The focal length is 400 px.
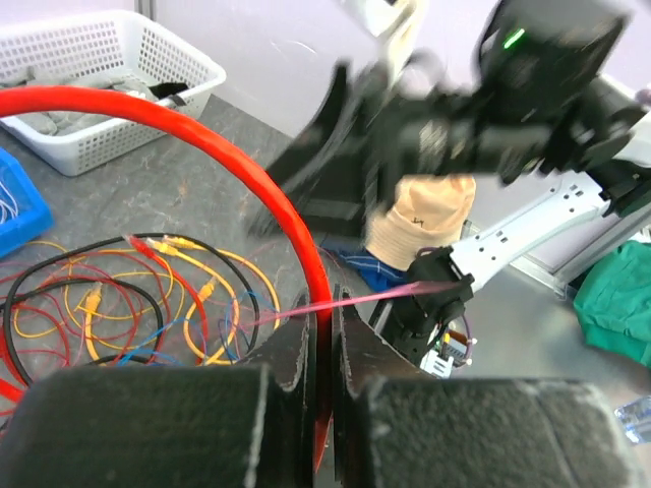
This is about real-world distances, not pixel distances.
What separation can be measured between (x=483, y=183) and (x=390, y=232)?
260 mm

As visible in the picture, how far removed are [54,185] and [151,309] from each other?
0.26m

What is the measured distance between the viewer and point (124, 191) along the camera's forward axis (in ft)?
2.02

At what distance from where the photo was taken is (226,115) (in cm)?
81.0

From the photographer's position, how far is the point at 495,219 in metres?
0.79

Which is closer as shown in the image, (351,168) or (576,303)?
(351,168)

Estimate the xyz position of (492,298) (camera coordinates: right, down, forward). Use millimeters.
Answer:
(292, 96, 716)

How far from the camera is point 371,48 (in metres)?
0.69

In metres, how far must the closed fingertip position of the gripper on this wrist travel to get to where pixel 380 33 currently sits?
0.17

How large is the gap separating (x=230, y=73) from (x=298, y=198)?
2.361 ft

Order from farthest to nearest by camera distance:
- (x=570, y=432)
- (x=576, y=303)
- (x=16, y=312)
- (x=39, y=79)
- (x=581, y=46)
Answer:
(x=576, y=303) > (x=39, y=79) > (x=16, y=312) > (x=581, y=46) > (x=570, y=432)

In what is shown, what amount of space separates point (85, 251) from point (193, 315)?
174 millimetres

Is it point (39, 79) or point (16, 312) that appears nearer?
point (16, 312)

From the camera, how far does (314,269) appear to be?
0.364 feet

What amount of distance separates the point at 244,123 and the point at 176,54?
0.17 metres

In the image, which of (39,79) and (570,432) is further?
(39,79)

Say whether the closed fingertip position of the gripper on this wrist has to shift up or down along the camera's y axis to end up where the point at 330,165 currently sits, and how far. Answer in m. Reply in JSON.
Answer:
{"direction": "up", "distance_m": 0.065}

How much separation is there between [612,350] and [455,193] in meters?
0.41

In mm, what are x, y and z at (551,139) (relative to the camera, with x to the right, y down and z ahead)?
(156, -75, 279)

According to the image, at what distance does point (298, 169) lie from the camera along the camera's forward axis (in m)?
0.33

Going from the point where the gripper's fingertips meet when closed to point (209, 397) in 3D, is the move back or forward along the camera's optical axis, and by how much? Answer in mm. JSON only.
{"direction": "back", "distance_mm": 117}

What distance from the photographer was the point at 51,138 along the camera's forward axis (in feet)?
1.65

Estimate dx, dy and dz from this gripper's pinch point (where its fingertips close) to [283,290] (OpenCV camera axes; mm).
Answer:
(-70, 48, 444)

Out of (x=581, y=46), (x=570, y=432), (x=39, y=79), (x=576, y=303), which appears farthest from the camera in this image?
(x=576, y=303)

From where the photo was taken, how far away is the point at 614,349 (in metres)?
0.70

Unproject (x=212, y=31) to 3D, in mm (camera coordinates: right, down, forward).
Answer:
(-243, -438, 804)

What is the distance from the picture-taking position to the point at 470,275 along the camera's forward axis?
49.9 cm
